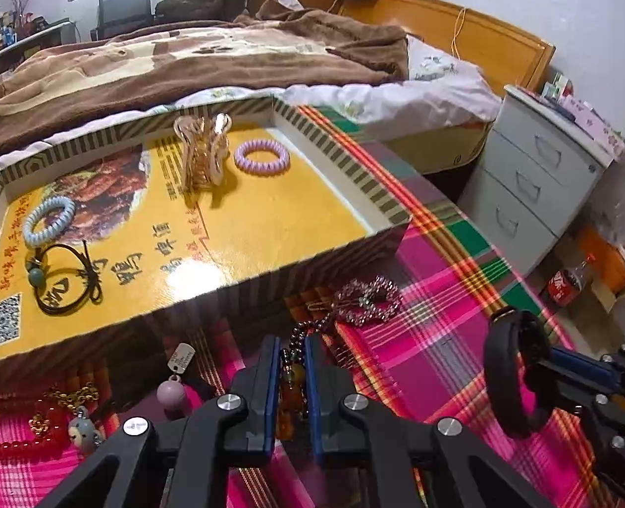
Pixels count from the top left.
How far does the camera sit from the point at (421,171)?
It's roughly 0.848 m from the lens.
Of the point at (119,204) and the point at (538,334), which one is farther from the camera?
The farther one is the point at (119,204).
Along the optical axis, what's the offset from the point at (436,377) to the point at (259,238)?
By about 0.047 m.
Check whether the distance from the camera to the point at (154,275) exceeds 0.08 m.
Yes
